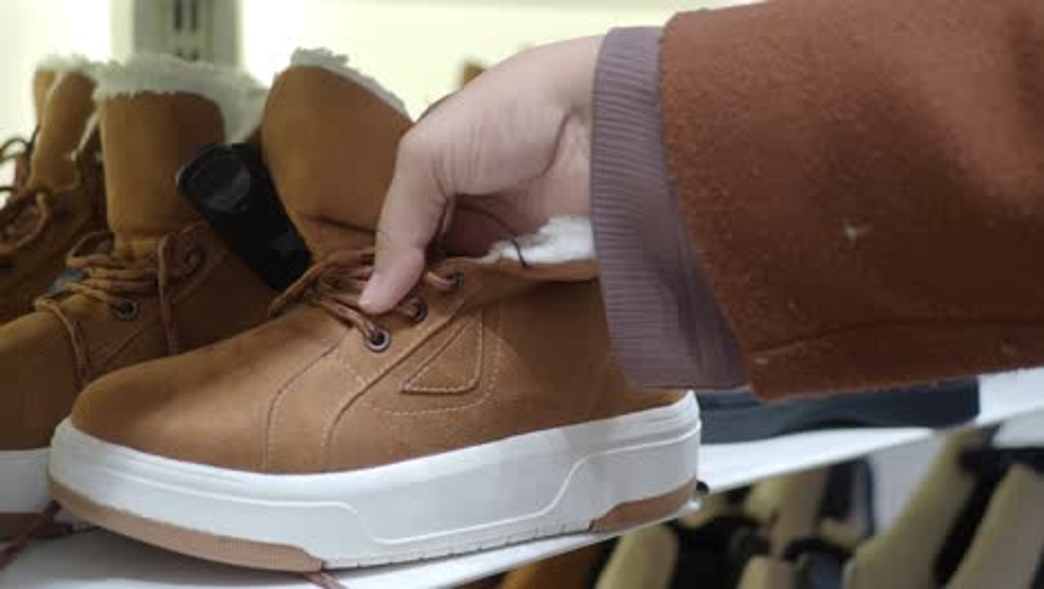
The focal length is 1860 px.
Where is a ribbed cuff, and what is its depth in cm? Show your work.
Location: (650, 233)
Edges: (610, 32), (681, 384)
Span in pixels = √((681 - 610)² + (384 - 32)²) = 359 px
Actual span ≈ 13.8 cm
Depth = focal length × actual span / span in pixels = 1860 × 13.8 / 359 = 71.5 cm
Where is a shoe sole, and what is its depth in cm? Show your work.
Location: (391, 494)
Edges: (65, 507), (694, 476)
Span in pixels = √((694 - 65)² + (507 - 476)²) = 630 px
Actual span ≈ 26.2 cm
Depth = focal length × actual span / span in pixels = 1860 × 26.2 / 630 = 77.4 cm
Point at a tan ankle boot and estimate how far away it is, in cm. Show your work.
Location: (382, 389)
Edges: (74, 411), (685, 393)
Span in pixels = √((685 - 74)² + (411 - 393)²) = 611 px
Actual span ≈ 26.0 cm
Depth = focal length × actual span / span in pixels = 1860 × 26.0 / 611 = 79.1 cm
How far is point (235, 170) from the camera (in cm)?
82.6
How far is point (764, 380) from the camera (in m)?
0.683
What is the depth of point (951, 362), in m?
0.677
